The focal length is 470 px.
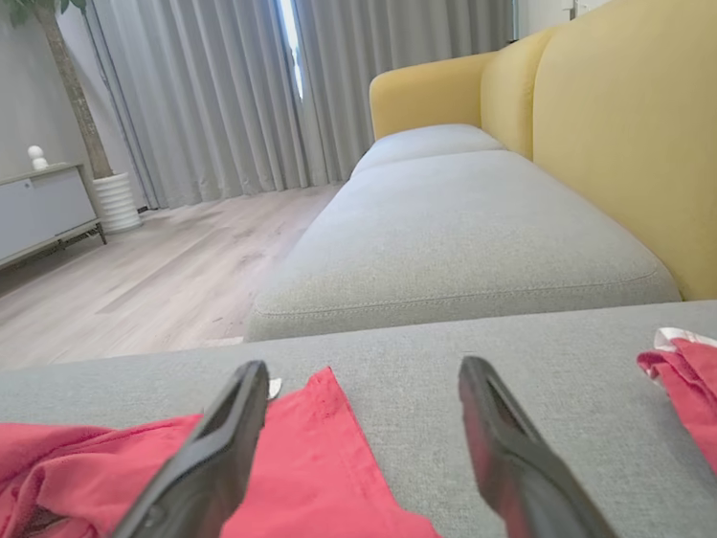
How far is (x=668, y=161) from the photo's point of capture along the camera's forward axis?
2.087 ft

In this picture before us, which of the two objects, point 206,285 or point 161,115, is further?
point 161,115

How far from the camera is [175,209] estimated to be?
3791 millimetres

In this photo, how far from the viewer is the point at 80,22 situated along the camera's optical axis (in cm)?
350.6

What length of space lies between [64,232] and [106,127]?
51.67 inches

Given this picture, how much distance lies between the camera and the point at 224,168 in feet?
12.56

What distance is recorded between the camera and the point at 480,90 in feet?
8.54

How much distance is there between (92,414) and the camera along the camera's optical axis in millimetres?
349

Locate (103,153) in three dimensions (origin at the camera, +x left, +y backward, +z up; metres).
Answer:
(1.686, -3.237, 0.756)

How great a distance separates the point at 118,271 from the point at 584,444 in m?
2.42

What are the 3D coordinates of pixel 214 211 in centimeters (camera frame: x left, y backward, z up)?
(101.7, -343.0, 40.1)

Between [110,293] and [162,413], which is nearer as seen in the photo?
[162,413]

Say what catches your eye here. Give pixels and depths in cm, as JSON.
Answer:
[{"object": "garment", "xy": [319, 527], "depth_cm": 17.6}]

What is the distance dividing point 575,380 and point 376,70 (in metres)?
3.50

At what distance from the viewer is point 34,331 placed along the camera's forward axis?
1697 millimetres

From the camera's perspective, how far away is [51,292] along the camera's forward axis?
7.067ft

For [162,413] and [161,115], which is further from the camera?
[161,115]

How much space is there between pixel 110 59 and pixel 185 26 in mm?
632
